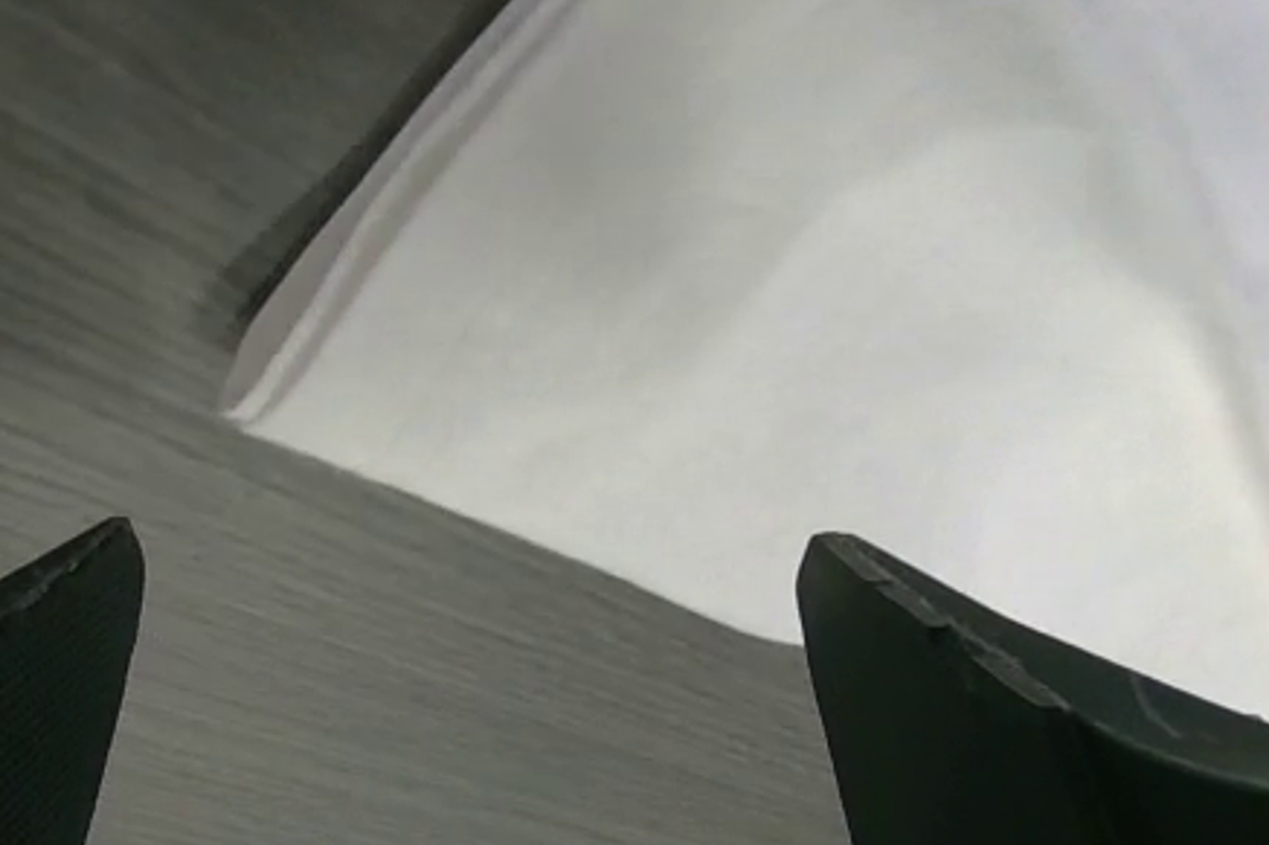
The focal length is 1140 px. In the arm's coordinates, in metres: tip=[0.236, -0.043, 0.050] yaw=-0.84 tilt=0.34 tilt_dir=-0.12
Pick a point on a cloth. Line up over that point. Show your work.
Cloth: pixel (930, 184)
Going straight down, the gripper lands at: (416, 374)
Error right in the image ≈ 0.084 m
Error up in the image ≈ 0.023 m
Image right, in the arm's axes = (cos(yaw), sin(yaw)) = (cos(-0.84), sin(-0.84)) = (0.667, -0.745)
Image up, in the arm's axes = (-sin(yaw), cos(yaw)) = (0.745, 0.667)
Move = error right × image right + error up × image up = 0.084 × (0.667, -0.745) + 0.023 × (0.745, 0.667) = (0.073, -0.047) m
Target = tip + move = (0.236, -0.043) + (0.073, -0.047) = (0.309, -0.090) m
Distance to move = √(0.073² + (-0.047)²) = 0.087 m
Lined up to begin with (within 0.02 m)? 0.087 ≥ 0.02, so no
